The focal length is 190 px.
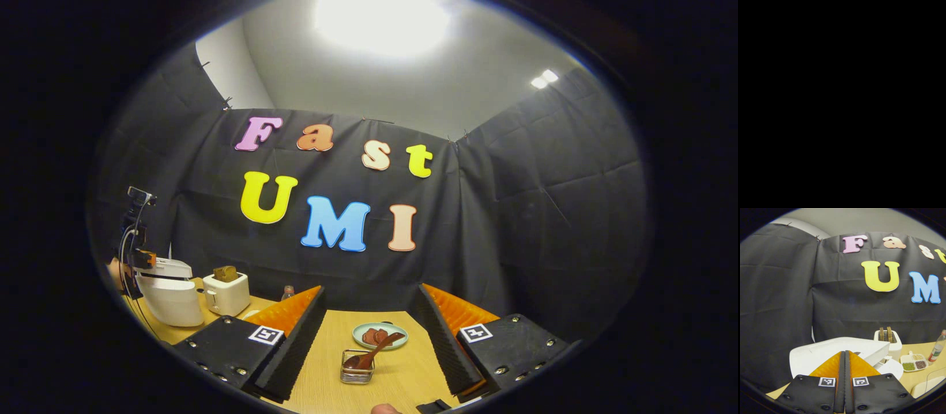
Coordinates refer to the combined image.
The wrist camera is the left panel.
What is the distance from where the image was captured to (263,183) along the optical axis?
0.923m

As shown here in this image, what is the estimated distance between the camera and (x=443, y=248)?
3.318 ft

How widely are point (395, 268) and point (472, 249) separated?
43.5 cm

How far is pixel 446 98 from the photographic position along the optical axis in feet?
6.031

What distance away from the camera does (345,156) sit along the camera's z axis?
3.576ft

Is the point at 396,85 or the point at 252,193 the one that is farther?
the point at 396,85

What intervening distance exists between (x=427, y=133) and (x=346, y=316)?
1476 millimetres

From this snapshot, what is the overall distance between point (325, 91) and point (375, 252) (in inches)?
99.61

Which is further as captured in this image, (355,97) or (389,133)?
(355,97)

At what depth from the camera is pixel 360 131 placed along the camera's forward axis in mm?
1169

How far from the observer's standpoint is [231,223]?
82.5cm

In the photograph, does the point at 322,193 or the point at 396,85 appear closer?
the point at 322,193

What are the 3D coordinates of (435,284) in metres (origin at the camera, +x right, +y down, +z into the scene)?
(0.359, 0.475, 0.928)

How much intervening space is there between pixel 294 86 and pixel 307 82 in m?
0.261

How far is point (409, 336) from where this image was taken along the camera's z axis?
0.516 metres

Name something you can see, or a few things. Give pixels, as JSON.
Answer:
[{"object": "wooden spoon", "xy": [375, 350]}, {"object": "wire chopstick holder", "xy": [356, 373]}]

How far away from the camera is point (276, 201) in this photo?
923mm

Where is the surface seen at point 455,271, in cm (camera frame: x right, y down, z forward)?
(47.2, 39.1, 91.0)
